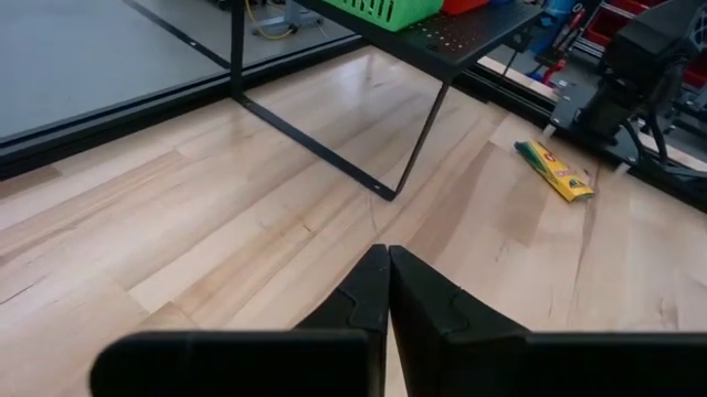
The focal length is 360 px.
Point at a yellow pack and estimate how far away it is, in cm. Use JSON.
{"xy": [560, 176], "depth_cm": 41.6}
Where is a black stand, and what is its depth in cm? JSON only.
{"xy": [443, 44], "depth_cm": 26.2}
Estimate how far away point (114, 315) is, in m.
0.206
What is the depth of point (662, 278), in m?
0.352
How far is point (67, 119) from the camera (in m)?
0.281
